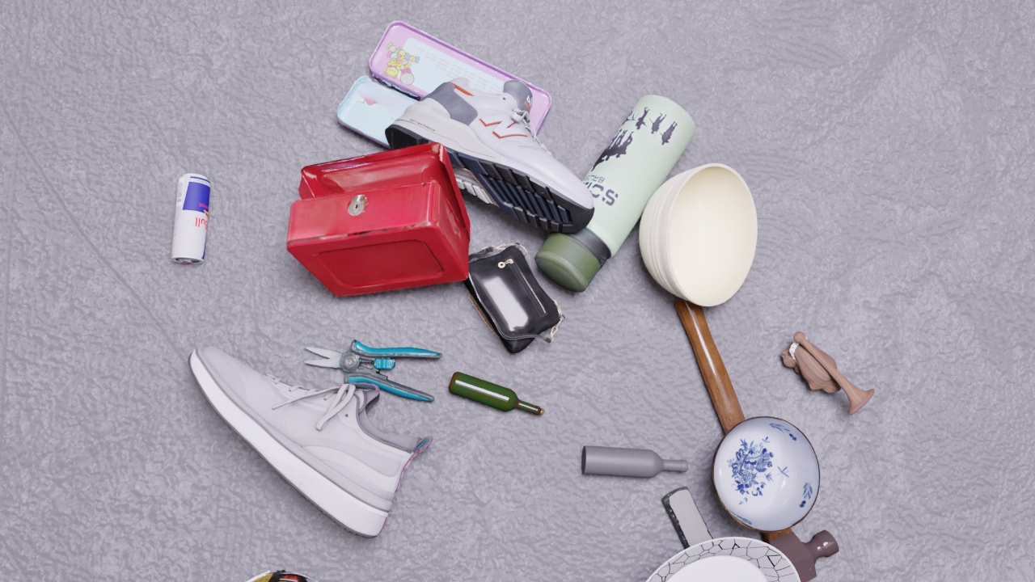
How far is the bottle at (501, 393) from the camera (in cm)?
79.9
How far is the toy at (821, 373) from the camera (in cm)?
81.5
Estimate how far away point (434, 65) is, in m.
0.831
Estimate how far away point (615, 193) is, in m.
0.780
